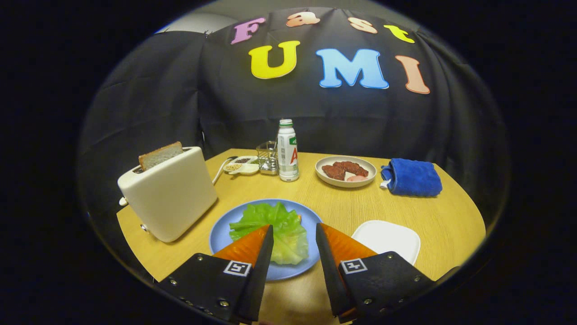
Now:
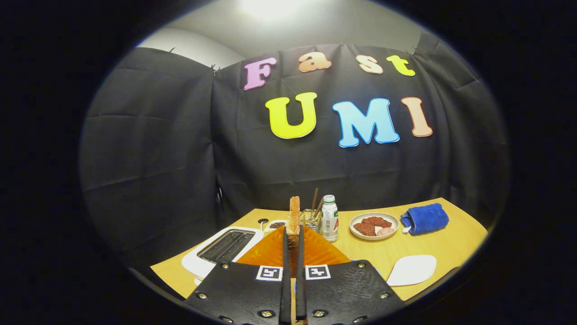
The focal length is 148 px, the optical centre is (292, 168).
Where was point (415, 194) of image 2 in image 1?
[404, 152]
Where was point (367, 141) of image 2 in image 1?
[350, 83]
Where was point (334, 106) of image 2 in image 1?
[318, 52]
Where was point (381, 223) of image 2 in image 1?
[354, 169]
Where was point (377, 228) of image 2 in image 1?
[348, 174]
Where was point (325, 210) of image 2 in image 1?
[280, 135]
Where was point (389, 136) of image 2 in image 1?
[377, 82]
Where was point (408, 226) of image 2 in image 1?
[388, 179]
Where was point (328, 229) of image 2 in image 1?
[284, 161]
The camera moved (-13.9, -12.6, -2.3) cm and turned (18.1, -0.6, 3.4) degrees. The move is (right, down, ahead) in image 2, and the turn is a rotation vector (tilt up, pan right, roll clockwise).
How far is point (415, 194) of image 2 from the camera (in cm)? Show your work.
Same point in image 1: (404, 152)
Lens distortion: too large to triangulate
Estimated depth ~ 68.0 cm
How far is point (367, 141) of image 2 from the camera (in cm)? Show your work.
Same point in image 1: (350, 83)
Lens distortion: too large to triangulate
Estimated depth ~ 74.8 cm
